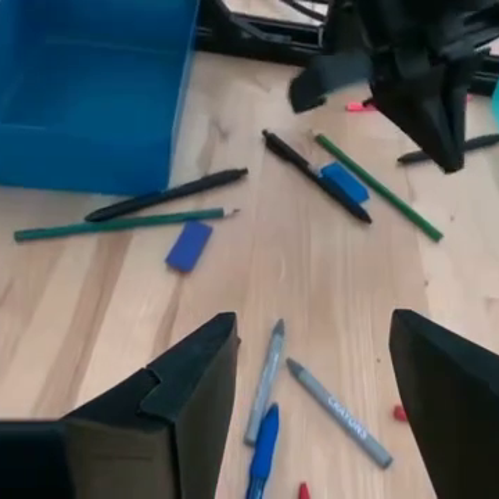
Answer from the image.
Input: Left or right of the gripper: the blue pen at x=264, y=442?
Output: Left.
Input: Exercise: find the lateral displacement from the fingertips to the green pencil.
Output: Left by 12.7 cm.
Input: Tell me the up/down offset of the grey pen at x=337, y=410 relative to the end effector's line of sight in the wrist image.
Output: Down by 13.8 cm.
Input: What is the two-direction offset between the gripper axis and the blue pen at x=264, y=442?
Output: Left by 1.4 cm, down by 14.0 cm.
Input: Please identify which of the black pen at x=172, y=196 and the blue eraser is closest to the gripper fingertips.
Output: The blue eraser.
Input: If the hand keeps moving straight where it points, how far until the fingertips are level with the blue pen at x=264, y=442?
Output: About 11.0 cm.
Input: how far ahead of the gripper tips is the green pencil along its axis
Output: About 24.3 cm.
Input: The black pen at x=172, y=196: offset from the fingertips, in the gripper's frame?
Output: Left by 9.3 cm, down by 3.3 cm, forward by 27.3 cm.
